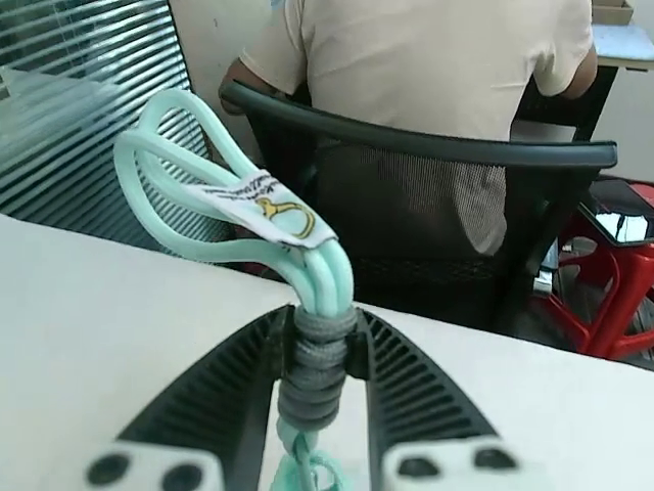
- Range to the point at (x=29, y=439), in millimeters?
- It's 429 millimeters away.
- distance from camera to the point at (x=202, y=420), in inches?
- Approximately 3.4 inches.
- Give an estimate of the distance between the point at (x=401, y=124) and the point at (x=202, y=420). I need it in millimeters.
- About 682 millimeters.
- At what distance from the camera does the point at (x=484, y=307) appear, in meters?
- Depth: 0.813 meters.
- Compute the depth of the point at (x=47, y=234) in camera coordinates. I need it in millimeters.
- Depth: 669 millimeters.
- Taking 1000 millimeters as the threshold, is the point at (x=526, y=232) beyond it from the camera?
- No
